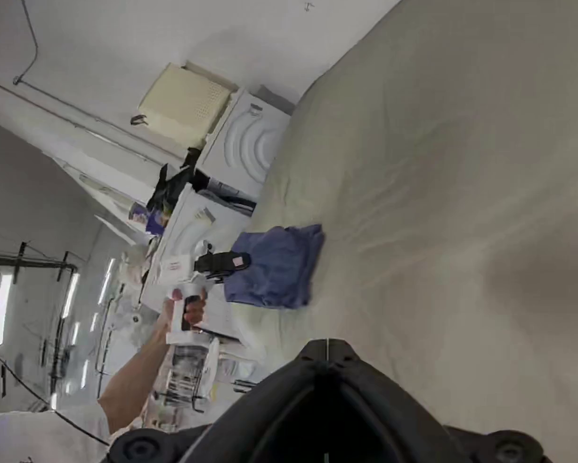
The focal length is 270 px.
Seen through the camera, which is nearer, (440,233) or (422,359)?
(422,359)

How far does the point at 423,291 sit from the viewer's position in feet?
0.74

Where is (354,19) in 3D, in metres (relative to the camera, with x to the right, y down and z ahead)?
(0.238, -0.890, 0.869)

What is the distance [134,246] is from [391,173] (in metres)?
1.35

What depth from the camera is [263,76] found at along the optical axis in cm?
139.0

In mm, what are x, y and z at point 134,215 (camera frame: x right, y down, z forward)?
(-736, -70, 1153)

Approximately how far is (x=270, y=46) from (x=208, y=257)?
1150 millimetres

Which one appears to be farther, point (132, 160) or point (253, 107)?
point (132, 160)

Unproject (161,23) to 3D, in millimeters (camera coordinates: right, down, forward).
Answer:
(-799, -1181, 1152)

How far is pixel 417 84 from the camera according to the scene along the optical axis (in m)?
0.36

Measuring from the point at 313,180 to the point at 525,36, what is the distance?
0.51m

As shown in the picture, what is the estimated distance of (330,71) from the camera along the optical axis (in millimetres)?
1061

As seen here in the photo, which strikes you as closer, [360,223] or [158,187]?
[360,223]

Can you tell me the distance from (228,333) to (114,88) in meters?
2.22

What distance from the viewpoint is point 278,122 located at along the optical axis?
1.43 m

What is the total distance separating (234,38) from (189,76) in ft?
1.27

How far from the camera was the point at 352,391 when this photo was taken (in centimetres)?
7.3

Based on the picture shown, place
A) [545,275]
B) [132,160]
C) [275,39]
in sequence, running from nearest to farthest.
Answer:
[545,275] → [275,39] → [132,160]

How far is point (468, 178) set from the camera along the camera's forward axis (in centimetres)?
21.7

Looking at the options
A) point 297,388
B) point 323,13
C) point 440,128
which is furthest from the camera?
point 323,13

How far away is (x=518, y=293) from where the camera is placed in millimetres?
138

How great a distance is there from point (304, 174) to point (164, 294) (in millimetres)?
815

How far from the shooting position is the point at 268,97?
1.55m
